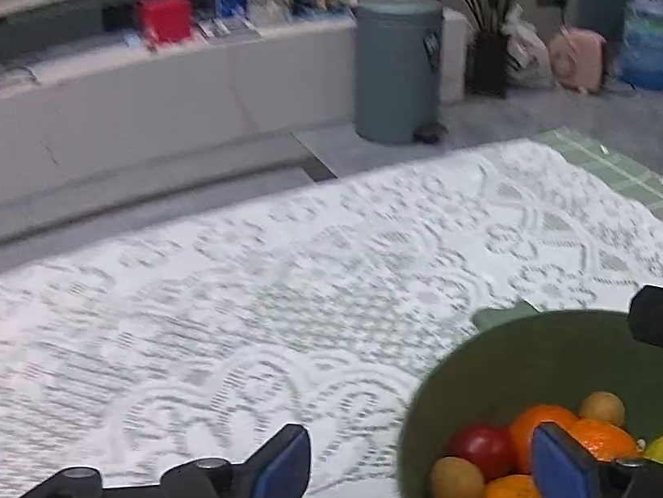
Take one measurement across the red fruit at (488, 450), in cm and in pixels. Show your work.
Actual size: about 3.3 cm
Edges: (459, 430), (514, 468)
Apparent size = sqrt((514 - 459)^2 + (468 - 430)^2) = 67 px
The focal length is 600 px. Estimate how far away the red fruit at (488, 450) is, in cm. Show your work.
Distance = focal length * actual size / apparent size = 600 * 3.3 / 67 = 29.6 cm
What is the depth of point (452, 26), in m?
1.80
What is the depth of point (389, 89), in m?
1.61
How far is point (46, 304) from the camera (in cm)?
41.9
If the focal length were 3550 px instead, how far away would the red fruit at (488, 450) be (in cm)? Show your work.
Distance = focal length * actual size / apparent size = 3550 * 3.3 / 67 = 174.9 cm
